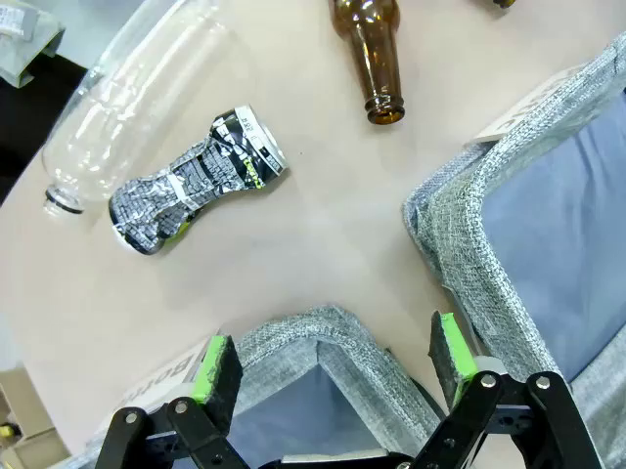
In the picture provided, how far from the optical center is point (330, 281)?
250mm

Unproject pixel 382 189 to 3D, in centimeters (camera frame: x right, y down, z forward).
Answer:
(5.0, -3.6, 25.0)

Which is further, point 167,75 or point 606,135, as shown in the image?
point 167,75

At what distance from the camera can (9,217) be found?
0.315 m

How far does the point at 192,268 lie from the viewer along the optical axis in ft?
0.879

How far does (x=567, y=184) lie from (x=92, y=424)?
0.479m

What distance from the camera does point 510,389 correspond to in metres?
0.090

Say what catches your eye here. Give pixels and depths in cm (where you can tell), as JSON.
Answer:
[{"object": "large clear bottle", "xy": [138, 88]}, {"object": "black can", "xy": [197, 180], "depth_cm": 22.9}]

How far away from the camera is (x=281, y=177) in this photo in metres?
0.263

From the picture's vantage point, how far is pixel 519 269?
0.219 meters

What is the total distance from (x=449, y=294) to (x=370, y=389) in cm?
8.6

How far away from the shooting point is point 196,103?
282 mm

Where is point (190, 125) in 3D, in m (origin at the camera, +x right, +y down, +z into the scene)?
(-0.105, -0.098, 0.281)

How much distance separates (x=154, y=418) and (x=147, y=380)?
0.200 m

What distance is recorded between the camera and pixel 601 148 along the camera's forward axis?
21.9cm

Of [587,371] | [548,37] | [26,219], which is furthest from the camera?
[26,219]

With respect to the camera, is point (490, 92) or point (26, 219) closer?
point (490, 92)

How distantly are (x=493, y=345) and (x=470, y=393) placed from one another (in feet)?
0.319
